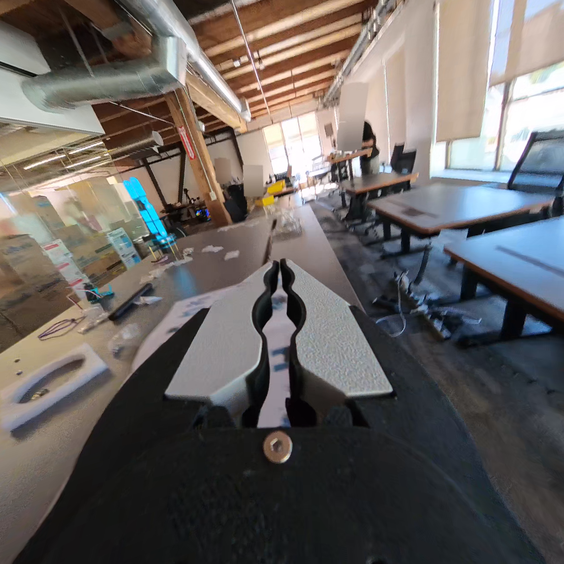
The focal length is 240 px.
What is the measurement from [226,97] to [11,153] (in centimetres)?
390.9

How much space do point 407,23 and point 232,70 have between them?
339.5 centimetres

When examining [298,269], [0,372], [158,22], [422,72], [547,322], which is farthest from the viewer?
[422,72]

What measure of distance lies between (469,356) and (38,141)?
15.858 ft

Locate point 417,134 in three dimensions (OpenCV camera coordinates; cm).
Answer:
(276.5, -302.3, 483.6)

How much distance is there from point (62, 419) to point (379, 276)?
99.52 inches

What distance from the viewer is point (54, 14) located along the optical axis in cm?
269.2

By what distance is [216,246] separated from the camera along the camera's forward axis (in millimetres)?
895

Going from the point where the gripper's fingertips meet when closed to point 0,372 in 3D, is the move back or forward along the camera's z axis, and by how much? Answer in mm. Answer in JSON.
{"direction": "forward", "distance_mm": 286}

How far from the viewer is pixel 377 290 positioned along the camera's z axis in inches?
88.26

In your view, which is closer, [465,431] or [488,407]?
[465,431]

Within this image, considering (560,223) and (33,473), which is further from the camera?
(560,223)

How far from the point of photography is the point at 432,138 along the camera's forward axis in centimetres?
443.6

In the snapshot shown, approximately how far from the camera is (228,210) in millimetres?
3457

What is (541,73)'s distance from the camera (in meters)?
2.700

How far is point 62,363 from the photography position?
40.2 centimetres

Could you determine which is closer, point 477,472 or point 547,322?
point 477,472

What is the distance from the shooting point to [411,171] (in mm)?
3083

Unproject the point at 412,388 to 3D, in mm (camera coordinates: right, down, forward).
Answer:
(36, 30, 66)

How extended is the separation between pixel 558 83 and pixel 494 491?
4482mm

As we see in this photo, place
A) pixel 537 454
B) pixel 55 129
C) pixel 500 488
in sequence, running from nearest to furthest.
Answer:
pixel 500 488, pixel 537 454, pixel 55 129

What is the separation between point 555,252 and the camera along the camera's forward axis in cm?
98.3

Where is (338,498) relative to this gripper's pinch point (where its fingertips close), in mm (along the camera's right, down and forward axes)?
(12, 53, -110)

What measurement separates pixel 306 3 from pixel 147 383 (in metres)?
5.496

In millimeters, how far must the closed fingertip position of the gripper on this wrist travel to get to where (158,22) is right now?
3531

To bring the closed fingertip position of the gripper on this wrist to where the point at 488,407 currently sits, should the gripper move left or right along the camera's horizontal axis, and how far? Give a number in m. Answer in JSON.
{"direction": "right", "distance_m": 0.998}

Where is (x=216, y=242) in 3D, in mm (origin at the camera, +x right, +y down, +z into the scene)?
(-263, -159, 955)
